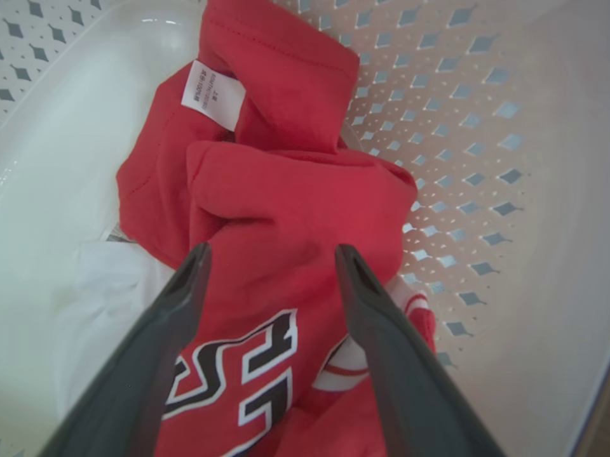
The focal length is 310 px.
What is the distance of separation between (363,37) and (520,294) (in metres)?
0.119

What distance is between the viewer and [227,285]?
4.25 inches

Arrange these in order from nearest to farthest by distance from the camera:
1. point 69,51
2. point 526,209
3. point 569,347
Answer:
1. point 569,347
2. point 526,209
3. point 69,51

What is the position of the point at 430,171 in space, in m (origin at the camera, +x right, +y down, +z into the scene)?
(0.059, -0.027, 0.153)

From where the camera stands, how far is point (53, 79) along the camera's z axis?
13.8 centimetres

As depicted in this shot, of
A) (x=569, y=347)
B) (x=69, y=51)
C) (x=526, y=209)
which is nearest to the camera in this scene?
(x=569, y=347)

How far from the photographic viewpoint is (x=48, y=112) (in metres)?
0.141

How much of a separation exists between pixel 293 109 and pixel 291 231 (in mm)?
54

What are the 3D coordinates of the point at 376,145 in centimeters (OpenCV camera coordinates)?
(3.7, -4.4, 16.8)

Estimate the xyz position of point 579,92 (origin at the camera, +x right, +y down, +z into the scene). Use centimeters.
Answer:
(8.8, -4.3, 10.3)

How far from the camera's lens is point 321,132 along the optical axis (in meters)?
0.127

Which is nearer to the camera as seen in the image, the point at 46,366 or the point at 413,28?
the point at 413,28

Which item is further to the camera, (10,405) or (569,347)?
(10,405)

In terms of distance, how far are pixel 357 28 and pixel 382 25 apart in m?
0.011

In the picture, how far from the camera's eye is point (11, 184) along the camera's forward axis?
13.6cm

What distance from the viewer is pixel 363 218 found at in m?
0.115

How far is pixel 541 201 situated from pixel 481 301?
4.0 cm

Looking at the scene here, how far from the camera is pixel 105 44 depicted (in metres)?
0.149

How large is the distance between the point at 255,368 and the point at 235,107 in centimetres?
11.2

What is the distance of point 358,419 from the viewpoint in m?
0.095

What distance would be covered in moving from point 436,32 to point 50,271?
0.208 meters

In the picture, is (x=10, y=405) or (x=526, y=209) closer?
(x=526, y=209)

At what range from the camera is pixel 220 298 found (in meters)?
0.109
